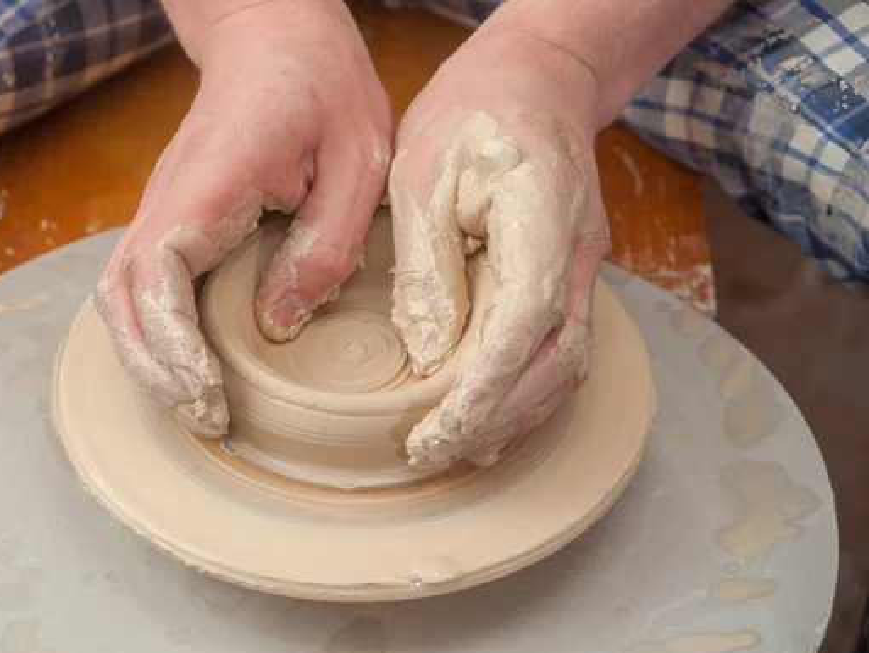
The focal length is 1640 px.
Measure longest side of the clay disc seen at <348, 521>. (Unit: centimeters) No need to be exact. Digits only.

22

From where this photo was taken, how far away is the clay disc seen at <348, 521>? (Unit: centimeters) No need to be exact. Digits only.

67

